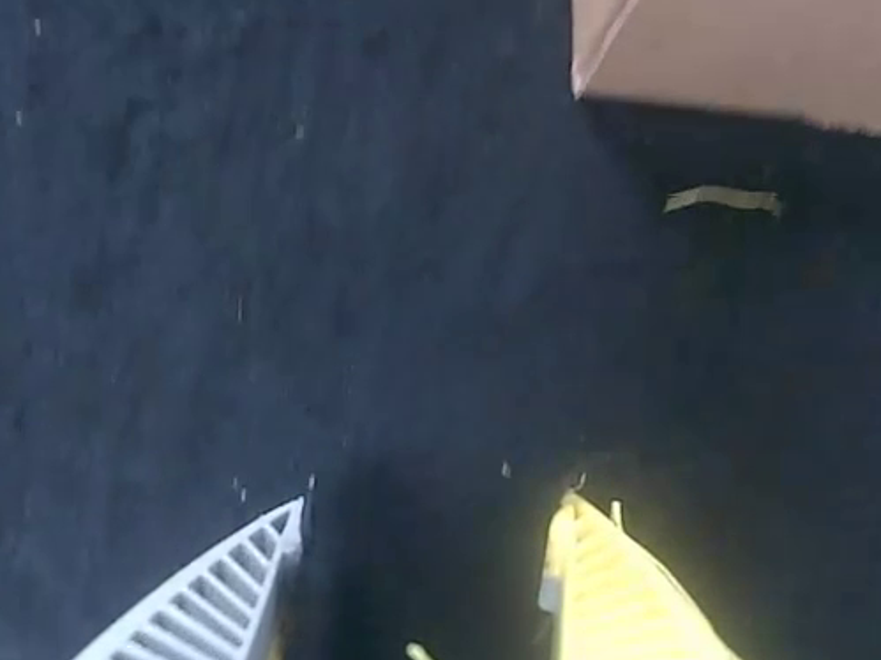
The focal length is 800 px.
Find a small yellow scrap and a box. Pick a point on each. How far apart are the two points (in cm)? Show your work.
Small yellow scrap: at (722, 198), depth ~ 16.5 cm
Box: at (772, 62), depth ~ 14.6 cm
Gap across the image ~ 2.0 cm
Depth gap = 16.5 - 14.6 = 1.9 cm
Distance = sqrt(gap across the image**2 + depth gap**2) = sqrt(2.0**2 + 1.9**2) = 2.8 cm
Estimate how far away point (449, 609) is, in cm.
14.5
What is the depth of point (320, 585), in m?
0.14
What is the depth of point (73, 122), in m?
0.15
